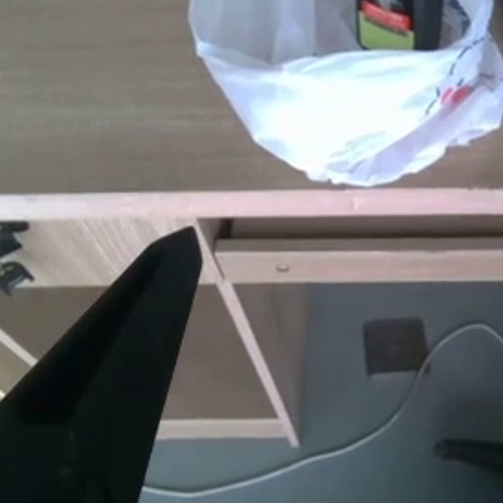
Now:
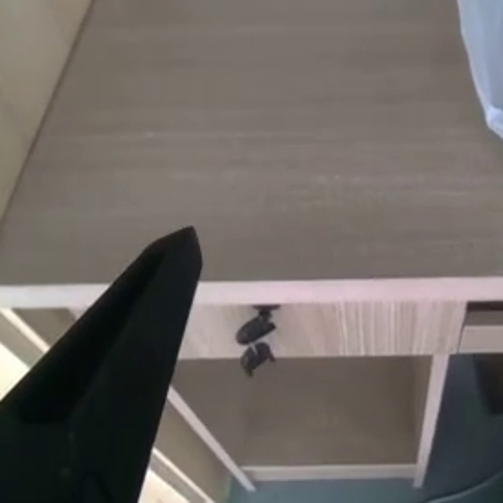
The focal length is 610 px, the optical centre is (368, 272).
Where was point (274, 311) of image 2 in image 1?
[25, 230]
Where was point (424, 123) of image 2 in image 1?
[171, 64]
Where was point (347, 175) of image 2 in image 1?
[86, 107]
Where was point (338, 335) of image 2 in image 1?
[100, 258]
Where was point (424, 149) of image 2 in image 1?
[163, 85]
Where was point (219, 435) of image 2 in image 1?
hidden
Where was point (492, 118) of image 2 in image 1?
[202, 51]
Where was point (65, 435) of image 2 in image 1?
on the gripper
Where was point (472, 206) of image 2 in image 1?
[189, 133]
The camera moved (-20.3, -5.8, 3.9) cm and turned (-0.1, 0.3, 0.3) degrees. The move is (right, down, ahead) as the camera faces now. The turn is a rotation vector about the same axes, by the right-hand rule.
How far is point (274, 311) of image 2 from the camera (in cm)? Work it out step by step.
In image 1: (25, 230)
Lens distortion: small
With the camera's turn undone = (25, 230) rotated by (0.1, -0.3, -0.3) degrees = (21, 231)
Disparity in x = 21 - 274 = -253 px
Pixels from centre = 21 - 368 = -347 px
Depth = (focal length * move right - pixels from centre * move ahead) / disparity = (610 * (-20.3) - (-347) * 3.9) / (-253) = (-12383 - (-1353.3)) / (-253) = -11029.7 / (-253) = 43.6 cm
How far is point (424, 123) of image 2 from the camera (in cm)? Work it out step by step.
In image 1: (171, 64)
Lens distortion: small
With the camera's turn undone = (171, 64) rotated by (0.1, -0.3, -0.3) degrees = (166, 63)
Disparity in x = 166 - 424 = -258 px
Pixels from centre = 166 - 368 = -202 px
Depth = (focal length * move right - pixels from centre * move ahead) / disparity = (610 * (-20.3) - (-202) * 3.9) / (-258) = (-12383 - (-787.8)) / (-258) = -11595.2 / (-258) = 44.9 cm
